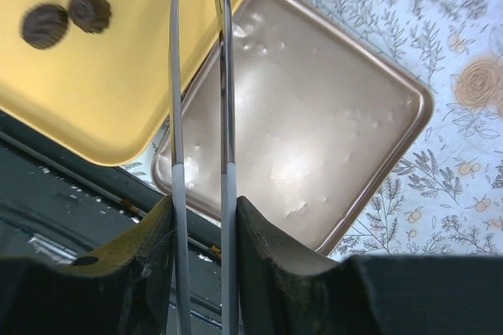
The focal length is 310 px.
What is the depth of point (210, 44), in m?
0.235
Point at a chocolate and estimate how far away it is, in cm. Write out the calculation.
Location: (90, 6)
Endpoints: (69, 11), (110, 11)
Size in pixels = 110 - 69 = 41 px
True size ~ 2.8 cm
Distance from the camera = focal length * true size / size in pixels = 310 * 2.8 / 41 = 21.2 cm
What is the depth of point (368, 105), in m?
0.265
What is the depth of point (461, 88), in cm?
26.8
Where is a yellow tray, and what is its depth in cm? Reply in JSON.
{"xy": [83, 89], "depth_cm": 24.5}
